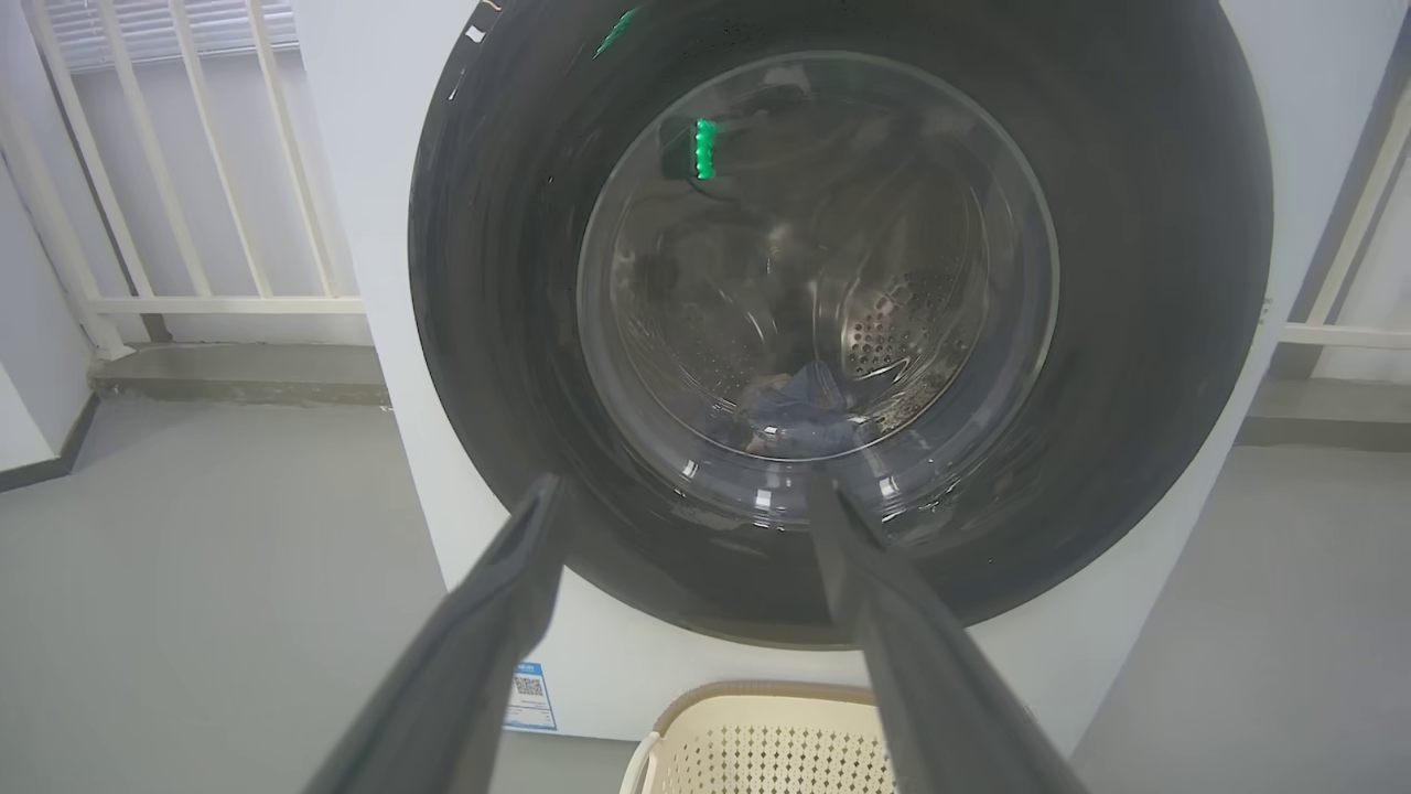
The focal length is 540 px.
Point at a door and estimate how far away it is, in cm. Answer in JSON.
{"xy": [1156, 277], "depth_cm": 28.4}
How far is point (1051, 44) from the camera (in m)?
0.251
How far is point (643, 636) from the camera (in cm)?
52.3
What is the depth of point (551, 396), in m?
0.384
